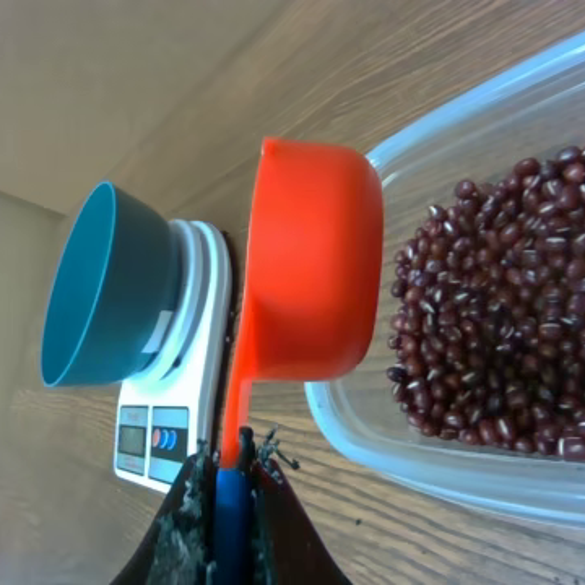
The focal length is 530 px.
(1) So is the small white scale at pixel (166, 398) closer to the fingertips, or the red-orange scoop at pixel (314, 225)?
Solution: the red-orange scoop
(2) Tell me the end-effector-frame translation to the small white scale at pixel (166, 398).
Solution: 64 mm to the left / 173 mm down / 262 mm forward
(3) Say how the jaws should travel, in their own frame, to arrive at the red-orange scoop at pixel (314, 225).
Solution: 14 mm to the right / 37 mm up / 35 mm forward
